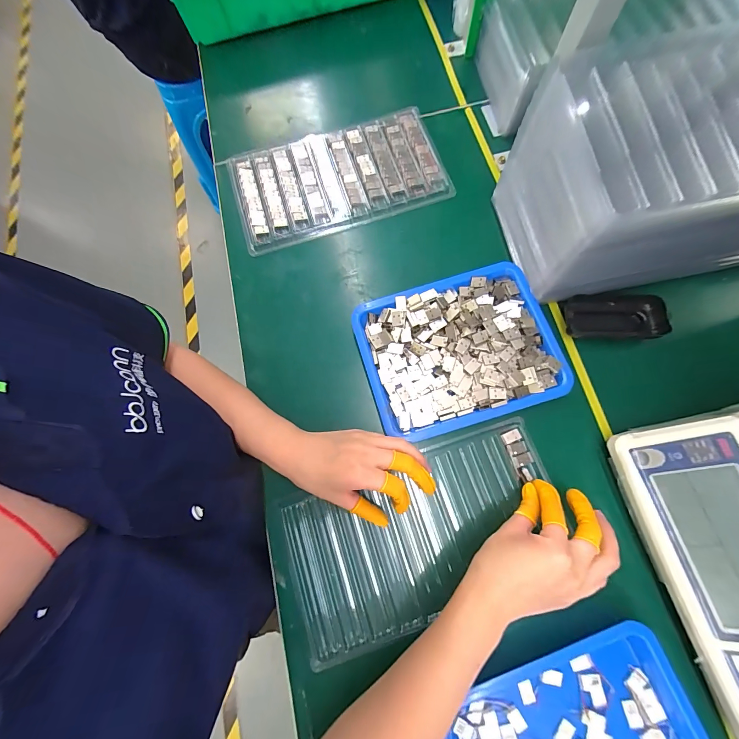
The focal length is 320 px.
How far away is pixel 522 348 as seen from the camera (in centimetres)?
36.2

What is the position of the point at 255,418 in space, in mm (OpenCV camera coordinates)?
(-121, 52, 341)

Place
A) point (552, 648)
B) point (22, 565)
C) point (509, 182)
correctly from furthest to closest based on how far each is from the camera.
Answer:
point (509, 182)
point (552, 648)
point (22, 565)

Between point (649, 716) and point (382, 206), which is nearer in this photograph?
point (649, 716)

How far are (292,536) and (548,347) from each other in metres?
0.36

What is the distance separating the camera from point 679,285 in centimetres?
39.2

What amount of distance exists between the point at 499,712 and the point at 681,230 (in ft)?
1.55

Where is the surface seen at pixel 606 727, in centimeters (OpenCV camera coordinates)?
(21.7, 32.7, 29.3)

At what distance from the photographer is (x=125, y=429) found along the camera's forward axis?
0.21 m

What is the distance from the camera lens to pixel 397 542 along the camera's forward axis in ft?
1.14

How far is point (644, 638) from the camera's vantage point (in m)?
0.29

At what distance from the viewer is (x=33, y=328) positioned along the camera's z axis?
200 millimetres

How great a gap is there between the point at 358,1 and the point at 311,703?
1012mm

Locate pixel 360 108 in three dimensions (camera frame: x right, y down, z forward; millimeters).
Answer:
(-17, -528, 648)

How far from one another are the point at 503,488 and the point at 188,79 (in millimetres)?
1267

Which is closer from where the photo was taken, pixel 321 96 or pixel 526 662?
pixel 526 662

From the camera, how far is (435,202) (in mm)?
452

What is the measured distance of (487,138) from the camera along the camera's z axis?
482 millimetres

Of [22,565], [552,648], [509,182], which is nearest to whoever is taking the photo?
[22,565]

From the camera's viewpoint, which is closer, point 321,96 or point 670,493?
point 670,493

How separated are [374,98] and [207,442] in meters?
0.71

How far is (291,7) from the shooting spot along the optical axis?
1.771ft

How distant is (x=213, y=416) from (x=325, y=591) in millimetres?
215
